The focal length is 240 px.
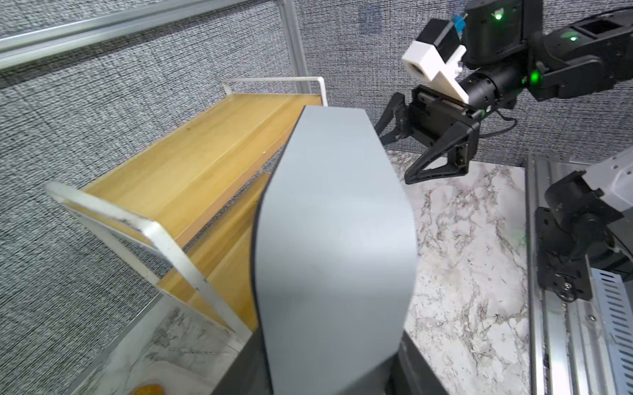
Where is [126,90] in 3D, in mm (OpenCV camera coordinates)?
(-384, -204, 500)

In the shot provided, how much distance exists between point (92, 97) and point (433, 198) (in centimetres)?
76.1

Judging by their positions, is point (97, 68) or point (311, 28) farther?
point (311, 28)

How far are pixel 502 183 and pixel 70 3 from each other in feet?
3.10

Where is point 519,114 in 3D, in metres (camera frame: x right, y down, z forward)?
(0.541, -0.207, 0.618)

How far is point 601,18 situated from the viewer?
26.0 centimetres

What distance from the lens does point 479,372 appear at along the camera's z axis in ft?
1.18

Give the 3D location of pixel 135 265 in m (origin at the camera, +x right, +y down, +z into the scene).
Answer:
(-0.263, 0.093, 0.363)

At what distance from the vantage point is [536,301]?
408 mm

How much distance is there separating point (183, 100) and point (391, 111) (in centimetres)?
51.4

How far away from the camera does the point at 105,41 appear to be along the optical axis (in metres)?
0.46

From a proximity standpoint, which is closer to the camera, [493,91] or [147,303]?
[493,91]

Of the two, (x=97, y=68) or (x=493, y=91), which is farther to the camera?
(x=97, y=68)

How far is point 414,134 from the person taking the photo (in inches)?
13.78

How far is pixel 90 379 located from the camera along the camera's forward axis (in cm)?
47.3

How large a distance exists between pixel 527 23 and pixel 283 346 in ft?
1.25

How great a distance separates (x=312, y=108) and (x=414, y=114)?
0.26 metres

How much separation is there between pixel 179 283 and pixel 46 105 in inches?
14.32

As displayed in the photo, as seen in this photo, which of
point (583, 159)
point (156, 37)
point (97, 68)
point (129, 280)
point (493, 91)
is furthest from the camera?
point (583, 159)

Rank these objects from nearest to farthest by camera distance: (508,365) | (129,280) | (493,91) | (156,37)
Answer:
(493,91) → (508,365) → (156,37) → (129,280)

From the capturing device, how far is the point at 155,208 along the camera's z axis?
0.782 ft

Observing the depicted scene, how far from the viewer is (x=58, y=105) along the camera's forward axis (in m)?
0.43

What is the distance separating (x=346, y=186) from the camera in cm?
6.6
